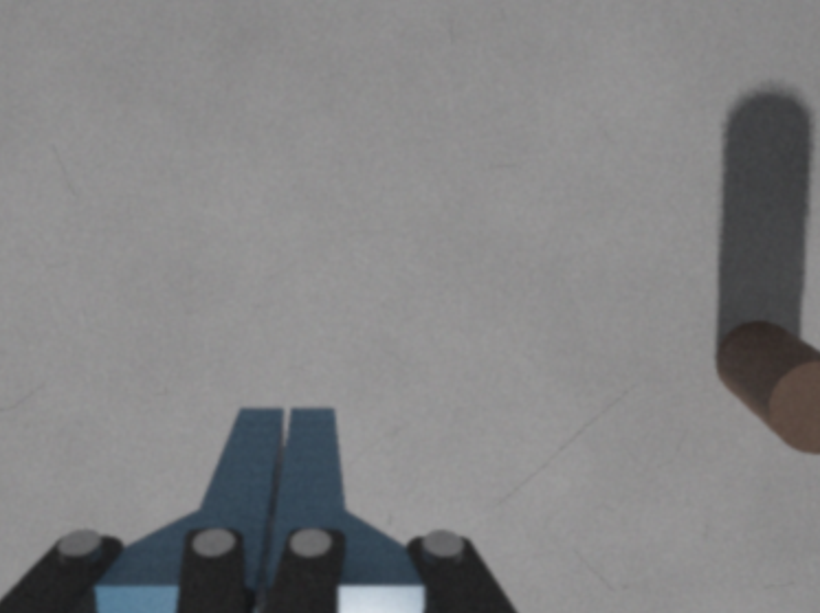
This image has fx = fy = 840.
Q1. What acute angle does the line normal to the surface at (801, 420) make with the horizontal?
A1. 90 degrees

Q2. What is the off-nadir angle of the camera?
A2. 13 degrees

